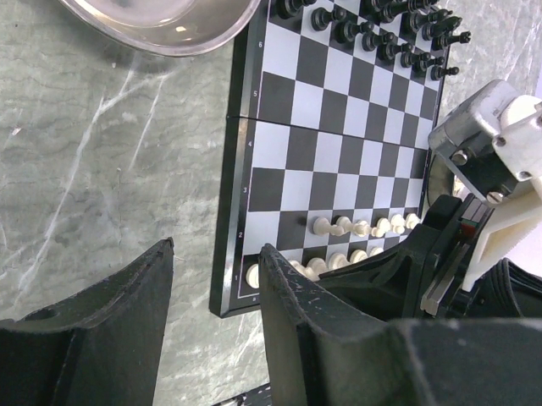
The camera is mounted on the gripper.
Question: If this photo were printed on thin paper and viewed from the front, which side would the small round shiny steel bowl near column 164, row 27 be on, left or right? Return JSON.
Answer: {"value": "left"}

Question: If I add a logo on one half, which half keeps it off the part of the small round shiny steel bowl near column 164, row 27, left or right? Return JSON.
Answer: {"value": "right"}

